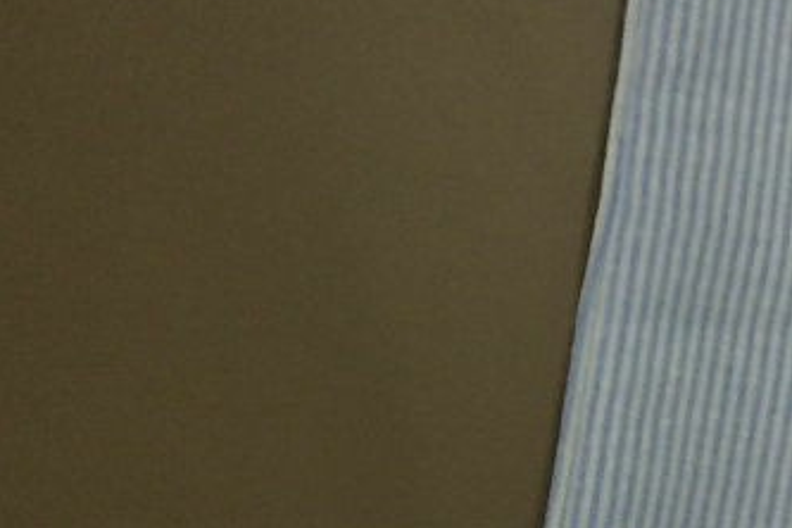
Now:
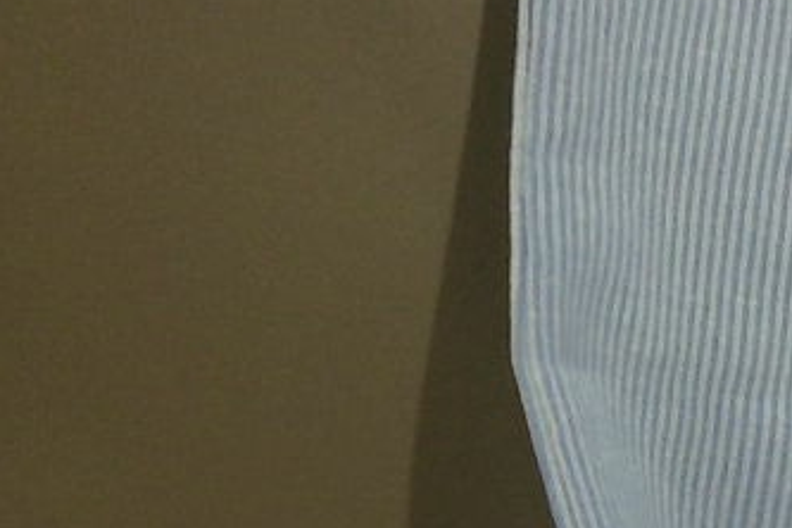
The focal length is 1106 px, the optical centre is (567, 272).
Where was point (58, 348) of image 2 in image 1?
[129, 298]
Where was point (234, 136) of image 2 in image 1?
[327, 54]
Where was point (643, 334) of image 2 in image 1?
[789, 285]
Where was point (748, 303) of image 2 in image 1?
out of view
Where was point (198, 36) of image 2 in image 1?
out of view
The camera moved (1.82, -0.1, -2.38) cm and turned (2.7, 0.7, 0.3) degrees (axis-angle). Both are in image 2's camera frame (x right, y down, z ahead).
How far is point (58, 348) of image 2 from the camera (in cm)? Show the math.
Same point in image 1: (129, 298)
Lens distortion: small
With the camera's turn undone = (129, 298) rotated by (-2.7, -0.7, -0.3) degrees = (113, 353)
Parallax in x = 113 - 58 = 55 px
Pixels from centre = 113 - 567 = -454 px
Depth = (focal length * move right - pixels from centre * move ahead) / parallax = (1106 * 1.82 - (-454) * (-2.38)) / 55 = (2012.92 - 1080.52) / 55 = 932.4 / 55 = 17.0 cm
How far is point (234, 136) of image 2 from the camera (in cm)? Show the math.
Same point in image 1: (327, 54)
Lens distortion: small
With the camera's turn undone = (327, 54) rotated by (-2.7, -0.7, -0.3) degrees = (314, 108)
Parallax in x = 314 - 234 = 80 px
Pixels from centre = 314 - 567 = -253 px
Depth = (focal length * move right - pixels from centre * move ahead) / parallax = (1106 * 1.82 - (-253) * (-2.38)) / 80 = (2012.92 - 602.14) / 80 = 1410.78 / 80 = 17.6 cm
